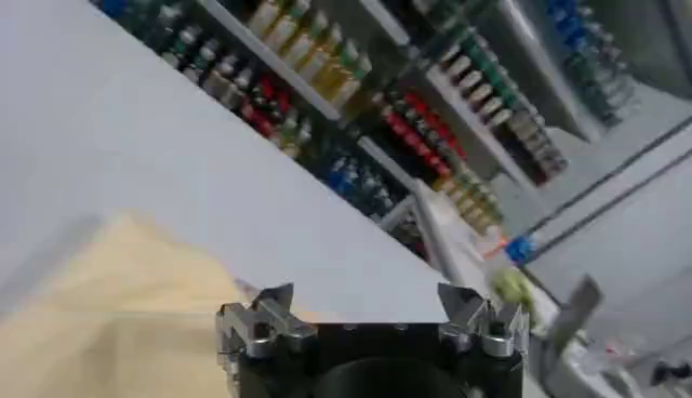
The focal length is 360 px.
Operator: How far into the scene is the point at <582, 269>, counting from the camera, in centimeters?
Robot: I'd say 280.9 centimeters.
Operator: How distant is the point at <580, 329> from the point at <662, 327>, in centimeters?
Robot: Around 331.6 centimeters, point to point.
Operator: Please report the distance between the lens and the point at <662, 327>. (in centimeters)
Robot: I'd estimate 312.2 centimeters.
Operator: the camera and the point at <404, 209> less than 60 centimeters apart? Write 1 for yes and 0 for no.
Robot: 0
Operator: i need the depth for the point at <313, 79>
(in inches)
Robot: I'd estimate 50.6 inches.
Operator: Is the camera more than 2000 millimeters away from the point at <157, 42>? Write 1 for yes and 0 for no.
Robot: 0
